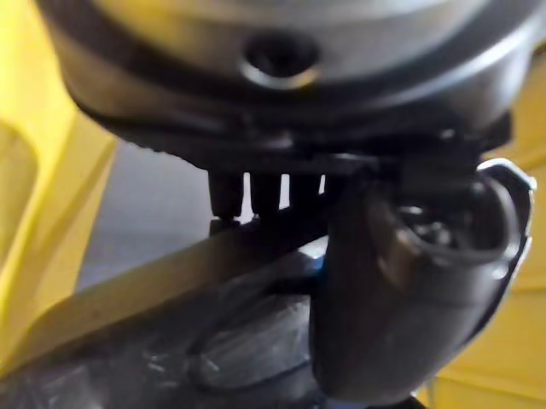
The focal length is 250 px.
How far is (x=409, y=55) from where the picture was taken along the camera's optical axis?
0.046 m

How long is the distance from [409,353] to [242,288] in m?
0.048

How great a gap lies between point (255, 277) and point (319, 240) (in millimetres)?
24

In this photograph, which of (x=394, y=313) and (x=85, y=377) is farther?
(x=85, y=377)

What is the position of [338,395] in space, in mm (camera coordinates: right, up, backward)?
(15, -51, -73)

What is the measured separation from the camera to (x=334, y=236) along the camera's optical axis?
2.61 inches

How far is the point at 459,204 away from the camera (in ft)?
0.161

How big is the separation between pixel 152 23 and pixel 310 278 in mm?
75

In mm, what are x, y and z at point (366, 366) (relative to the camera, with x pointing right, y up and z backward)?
(21, -37, -64)

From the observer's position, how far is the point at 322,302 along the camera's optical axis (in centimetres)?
7.5

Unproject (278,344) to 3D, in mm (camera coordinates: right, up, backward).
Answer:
(-2, -47, -94)

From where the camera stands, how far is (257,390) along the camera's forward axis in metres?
0.100

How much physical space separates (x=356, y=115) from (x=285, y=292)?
0.059 metres

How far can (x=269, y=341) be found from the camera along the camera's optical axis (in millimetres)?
93

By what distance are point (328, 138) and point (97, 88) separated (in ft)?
0.153

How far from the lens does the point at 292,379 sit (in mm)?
102

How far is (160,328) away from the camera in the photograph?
0.252 ft

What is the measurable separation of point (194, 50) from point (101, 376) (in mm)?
91

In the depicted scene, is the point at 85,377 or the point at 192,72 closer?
the point at 192,72

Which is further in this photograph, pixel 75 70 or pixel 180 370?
pixel 180 370

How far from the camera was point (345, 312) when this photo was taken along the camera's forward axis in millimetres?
65
